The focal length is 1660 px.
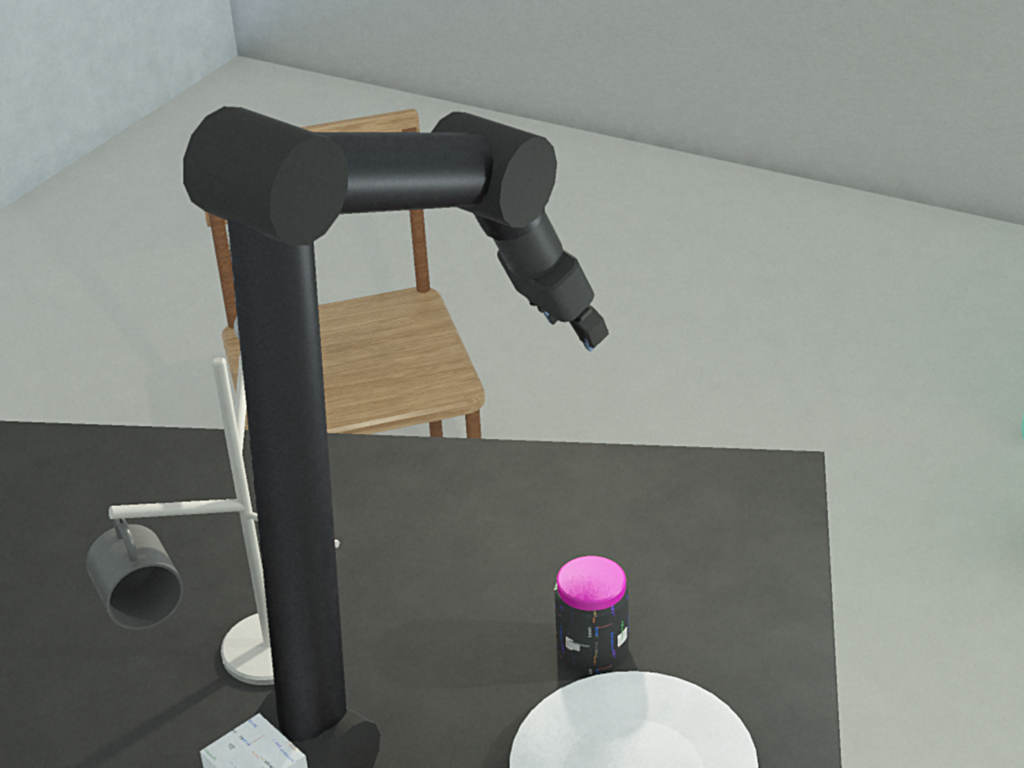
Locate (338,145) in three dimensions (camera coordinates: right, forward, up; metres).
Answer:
(-0.140, 1.342, 0.192)

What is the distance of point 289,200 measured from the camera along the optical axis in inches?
51.86

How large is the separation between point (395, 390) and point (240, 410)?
49.92 inches

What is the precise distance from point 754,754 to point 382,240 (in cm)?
281.0

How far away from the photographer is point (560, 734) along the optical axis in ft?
5.930

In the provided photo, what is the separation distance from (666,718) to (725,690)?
83 millimetres

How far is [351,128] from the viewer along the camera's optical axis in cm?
309.0

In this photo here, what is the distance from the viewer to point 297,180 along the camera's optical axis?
4.320 feet

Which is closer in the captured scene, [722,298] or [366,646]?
[366,646]

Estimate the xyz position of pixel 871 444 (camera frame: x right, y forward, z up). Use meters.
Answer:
(0.779, 3.604, -0.131)

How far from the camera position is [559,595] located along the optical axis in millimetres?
1849

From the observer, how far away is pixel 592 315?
1.768m

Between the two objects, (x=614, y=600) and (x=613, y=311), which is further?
(x=613, y=311)

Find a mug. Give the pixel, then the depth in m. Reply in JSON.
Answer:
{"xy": [142, 586], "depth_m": 1.834}

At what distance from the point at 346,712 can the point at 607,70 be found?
10.759 feet

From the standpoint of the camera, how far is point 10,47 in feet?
14.731

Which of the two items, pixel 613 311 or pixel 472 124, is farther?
pixel 613 311

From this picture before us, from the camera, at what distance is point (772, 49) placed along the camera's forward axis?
439.7 centimetres
